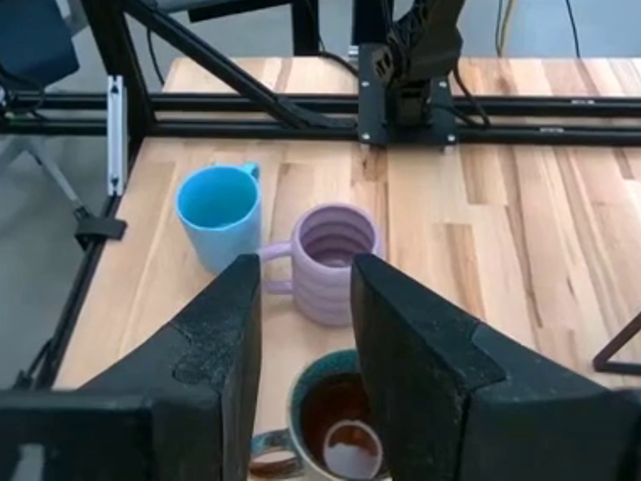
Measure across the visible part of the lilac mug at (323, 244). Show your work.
Real size ≈ 11.0 cm
Edges: (296, 304), (342, 204)
Size in the image = √((342 − 296)² + (304 − 204)²) = 110 px
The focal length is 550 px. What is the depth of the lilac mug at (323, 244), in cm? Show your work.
Distance from the camera = focal length × real size ÷ size in the image = 550 × 11.0 ÷ 110 = 55.0 cm
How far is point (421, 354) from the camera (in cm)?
7.1
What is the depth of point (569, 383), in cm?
6.0
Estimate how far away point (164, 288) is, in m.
0.609
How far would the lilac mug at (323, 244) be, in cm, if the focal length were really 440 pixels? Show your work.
Distance from the camera = focal length × real size ÷ size in the image = 440 × 11.0 ÷ 110 = 44.0 cm
